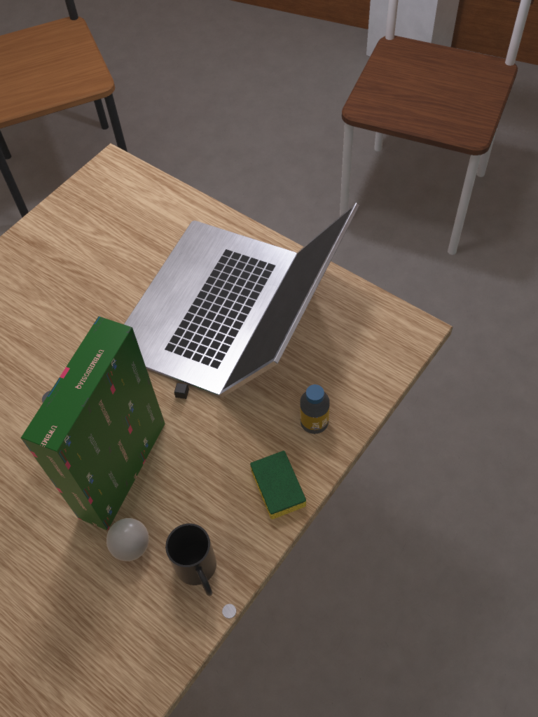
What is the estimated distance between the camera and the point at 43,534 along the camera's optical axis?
1.256 meters

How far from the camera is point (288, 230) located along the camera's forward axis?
2603 mm

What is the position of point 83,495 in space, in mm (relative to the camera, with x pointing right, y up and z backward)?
(-276, -203, -1129)

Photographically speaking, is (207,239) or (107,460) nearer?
(107,460)

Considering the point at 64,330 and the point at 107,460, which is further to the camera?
the point at 64,330

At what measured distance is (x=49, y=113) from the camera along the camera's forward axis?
2314 millimetres

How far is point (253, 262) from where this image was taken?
1.528 meters

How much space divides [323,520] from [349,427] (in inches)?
30.61

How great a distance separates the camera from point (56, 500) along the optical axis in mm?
1287

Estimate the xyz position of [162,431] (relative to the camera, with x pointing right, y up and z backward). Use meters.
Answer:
(-0.189, -0.130, -1.348)

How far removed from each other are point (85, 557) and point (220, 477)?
0.253 meters

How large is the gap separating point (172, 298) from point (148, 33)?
2.160 meters

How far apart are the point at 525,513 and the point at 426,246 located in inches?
37.43

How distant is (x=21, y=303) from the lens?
1.513 metres

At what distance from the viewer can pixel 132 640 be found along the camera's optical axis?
116.1cm

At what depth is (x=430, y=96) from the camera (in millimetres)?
2249

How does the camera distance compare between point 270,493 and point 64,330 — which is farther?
point 64,330

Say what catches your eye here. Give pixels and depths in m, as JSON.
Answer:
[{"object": "coin", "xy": [229, 610], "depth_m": 1.176}, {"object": "laptop", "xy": [228, 304], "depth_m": 1.474}]
